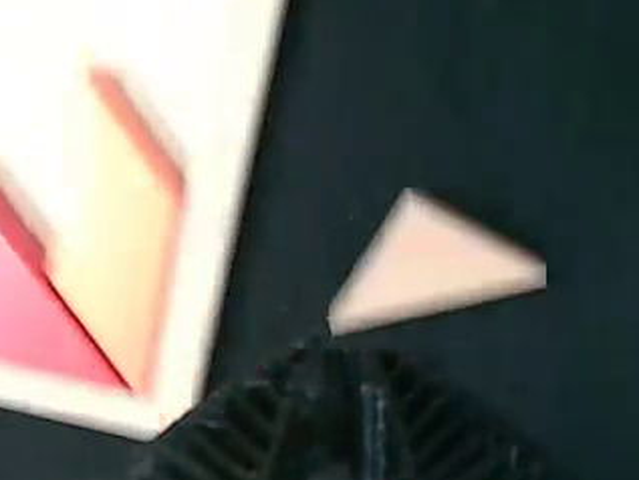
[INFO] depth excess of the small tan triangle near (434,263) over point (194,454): 4 inches.
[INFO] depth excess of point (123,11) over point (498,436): 3 inches.
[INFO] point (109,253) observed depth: 8 inches.
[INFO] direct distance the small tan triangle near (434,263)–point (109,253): 3 inches.
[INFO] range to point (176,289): 8 inches.
